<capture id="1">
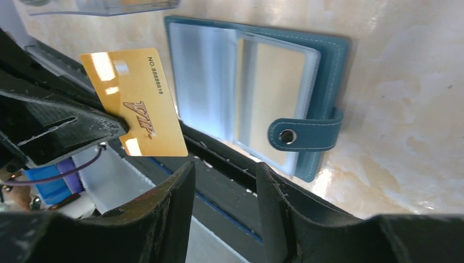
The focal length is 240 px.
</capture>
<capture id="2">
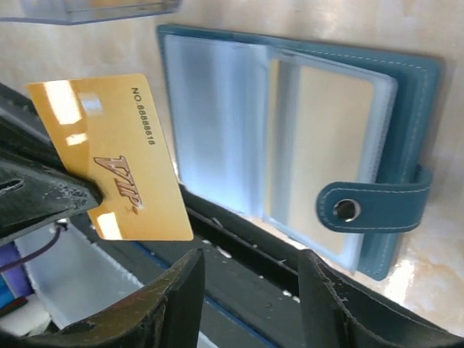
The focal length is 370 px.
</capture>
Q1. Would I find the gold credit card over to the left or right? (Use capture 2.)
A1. left

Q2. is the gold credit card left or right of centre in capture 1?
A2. left

